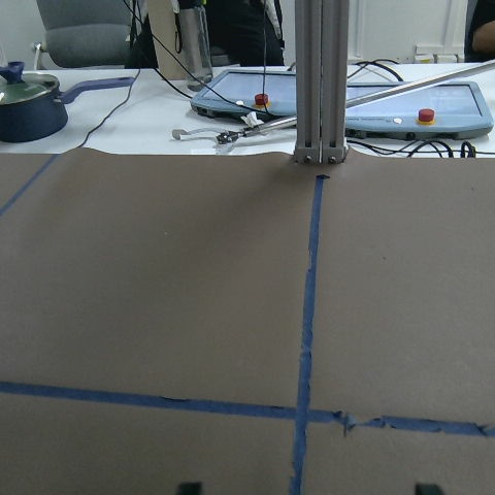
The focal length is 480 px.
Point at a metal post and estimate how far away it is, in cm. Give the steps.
Pixel: (322, 83)
Edge pixels: (296, 82), (346, 82)
Size in pixels = 346 - 296 = 50 px
Real size: about 5.9 cm
Depth = focal length * real size / size in pixels = 480 * 5.9 / 50 = 56.6 cm
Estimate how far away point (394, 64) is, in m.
1.22
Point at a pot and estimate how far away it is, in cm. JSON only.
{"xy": [23, 103], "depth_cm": 95.8}
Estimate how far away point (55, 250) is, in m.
0.54
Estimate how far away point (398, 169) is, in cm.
62.8
